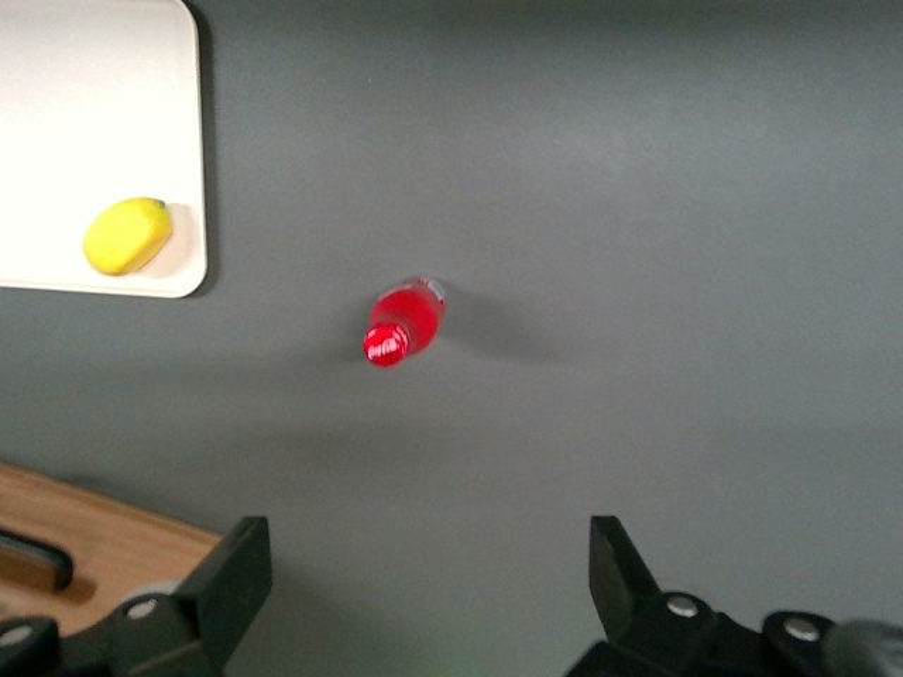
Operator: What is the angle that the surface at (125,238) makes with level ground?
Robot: 13°
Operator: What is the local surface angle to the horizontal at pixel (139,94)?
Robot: 1°
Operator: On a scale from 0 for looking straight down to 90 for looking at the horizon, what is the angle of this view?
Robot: 12°
